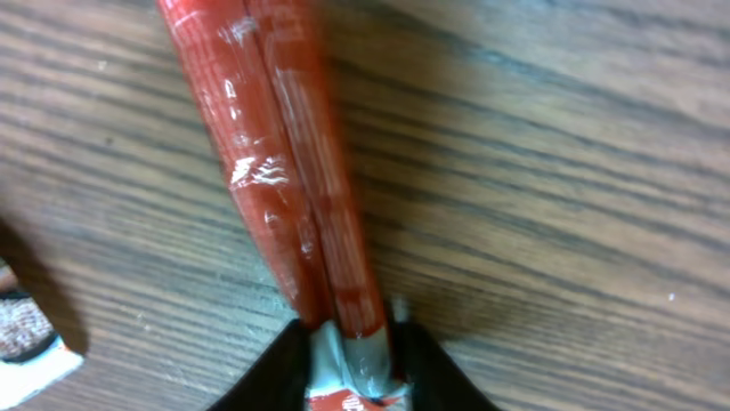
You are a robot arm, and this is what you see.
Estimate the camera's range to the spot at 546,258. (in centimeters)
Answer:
8.5
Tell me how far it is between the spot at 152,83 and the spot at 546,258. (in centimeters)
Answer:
9.7
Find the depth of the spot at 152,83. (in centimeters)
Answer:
8.1
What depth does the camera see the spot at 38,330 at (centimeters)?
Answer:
9.5
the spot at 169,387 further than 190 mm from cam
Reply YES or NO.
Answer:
NO
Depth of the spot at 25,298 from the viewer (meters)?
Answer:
0.093
